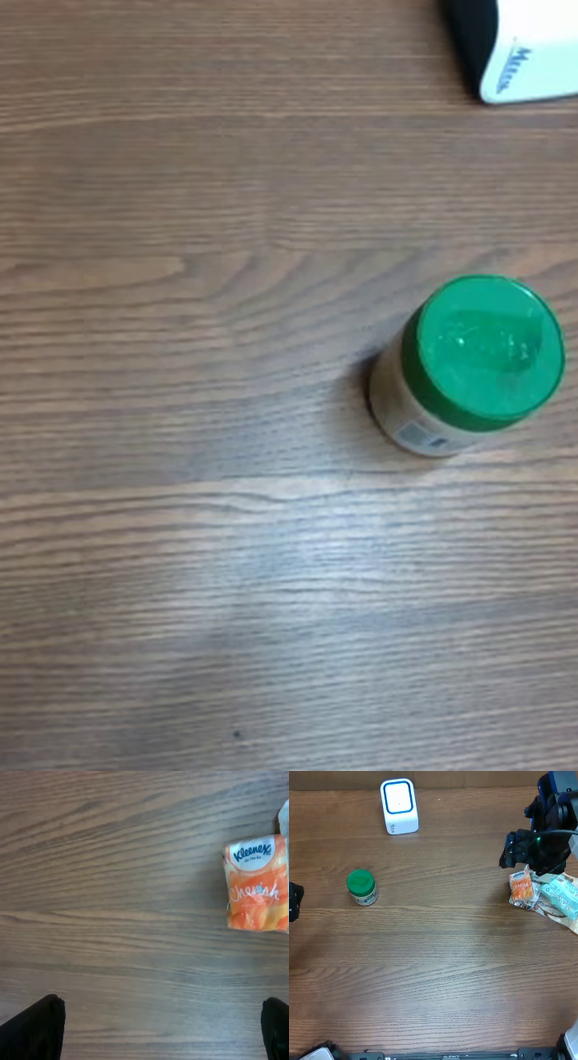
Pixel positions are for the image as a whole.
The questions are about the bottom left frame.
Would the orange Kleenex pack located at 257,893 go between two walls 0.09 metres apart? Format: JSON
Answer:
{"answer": true}
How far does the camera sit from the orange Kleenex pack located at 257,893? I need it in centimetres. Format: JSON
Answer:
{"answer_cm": 21.0}
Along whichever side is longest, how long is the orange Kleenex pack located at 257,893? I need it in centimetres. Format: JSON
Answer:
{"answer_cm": 7.5}
